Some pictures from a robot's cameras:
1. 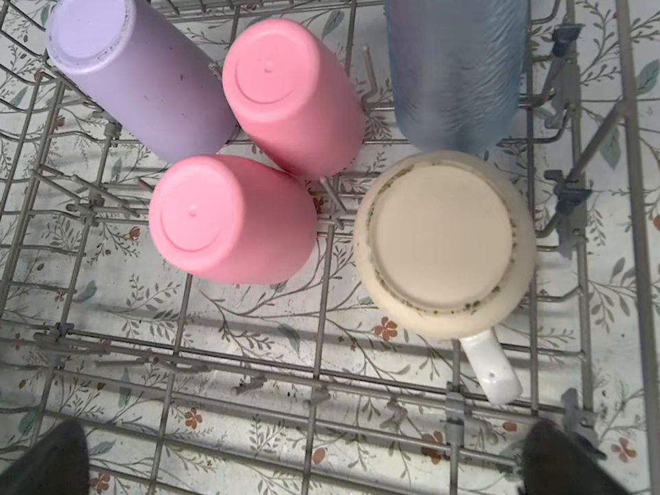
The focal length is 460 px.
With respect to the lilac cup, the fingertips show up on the right side of the frame.
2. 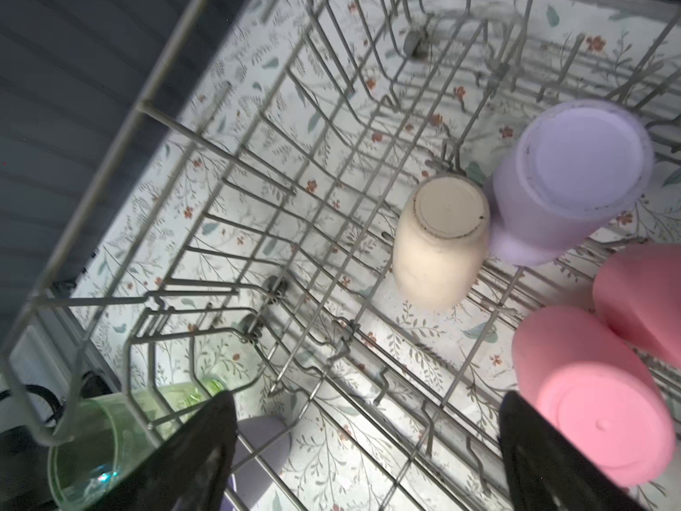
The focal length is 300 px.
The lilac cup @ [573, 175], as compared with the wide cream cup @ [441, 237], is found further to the right in the image.
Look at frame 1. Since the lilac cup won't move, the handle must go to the left in the image to meet it.
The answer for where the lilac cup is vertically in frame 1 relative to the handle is up.
